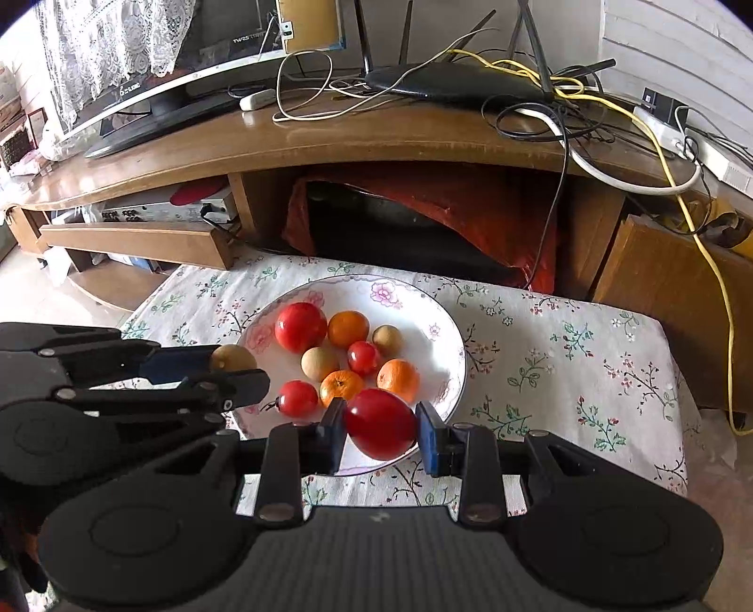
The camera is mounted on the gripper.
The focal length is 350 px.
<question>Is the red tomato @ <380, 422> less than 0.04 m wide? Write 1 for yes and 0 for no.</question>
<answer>1</answer>
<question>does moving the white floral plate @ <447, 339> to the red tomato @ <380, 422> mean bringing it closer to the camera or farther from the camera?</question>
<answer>closer</answer>
